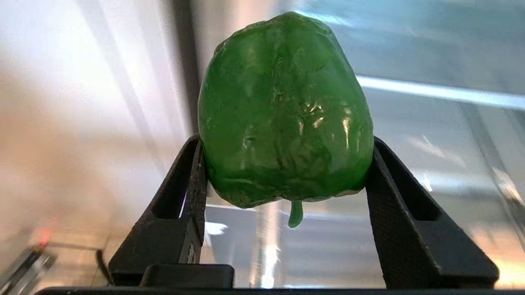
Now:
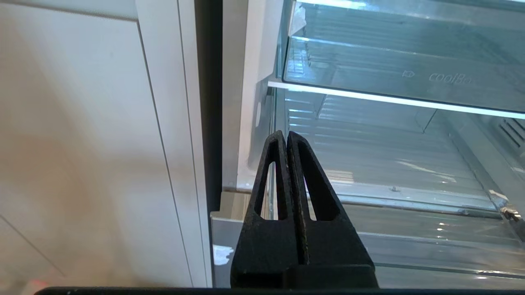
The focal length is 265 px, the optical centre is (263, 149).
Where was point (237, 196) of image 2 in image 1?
hidden
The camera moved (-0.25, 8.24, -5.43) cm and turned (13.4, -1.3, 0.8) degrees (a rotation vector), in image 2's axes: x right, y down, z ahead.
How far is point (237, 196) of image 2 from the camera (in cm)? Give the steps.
In image 1: hidden, so can't triangulate
Depth ≈ 46.2 cm
